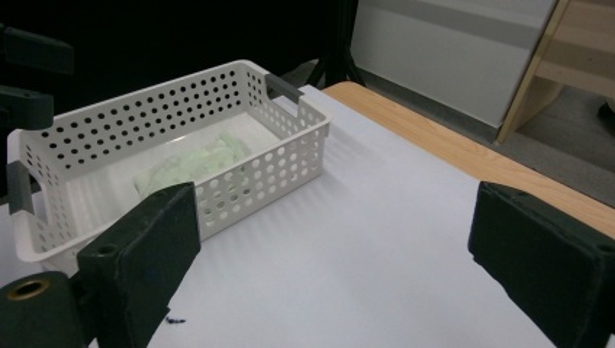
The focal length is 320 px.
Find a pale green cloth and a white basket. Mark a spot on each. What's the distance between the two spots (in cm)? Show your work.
Pale green cloth: pixel (186, 167), depth ≈ 38.3 cm
White basket: pixel (109, 139), depth ≈ 39.7 cm
Offset in the image plane ≈ 10.9 cm
Depth offset = 39.7 − 38.3 = 1.4 cm
Total distance = √(offset in the image plane² + depth offset²) = √(10.9² + 1.4²) = 11.0 cm
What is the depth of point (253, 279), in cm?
29.3
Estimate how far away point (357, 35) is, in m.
1.683
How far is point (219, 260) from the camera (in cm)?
30.9
